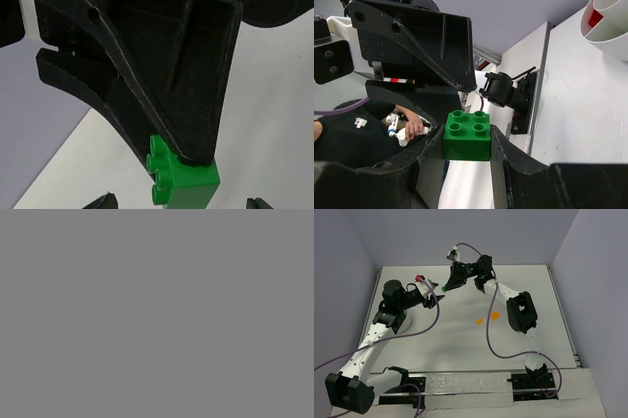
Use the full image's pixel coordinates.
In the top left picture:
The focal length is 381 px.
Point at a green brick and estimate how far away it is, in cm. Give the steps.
Position in the image: (185, 185)
Opposite edges: (146, 168), (210, 198)
Apparent size = √((210 − 146)² + (198 − 168)²) = 71 px
Actual size ≈ 3.0 cm
Distance from the camera = focal length × actual size ÷ apparent size = 381 × 3.0 ÷ 71 = 16.1 cm
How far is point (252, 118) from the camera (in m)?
0.539
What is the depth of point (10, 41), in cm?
22.3
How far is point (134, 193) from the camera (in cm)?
53.5
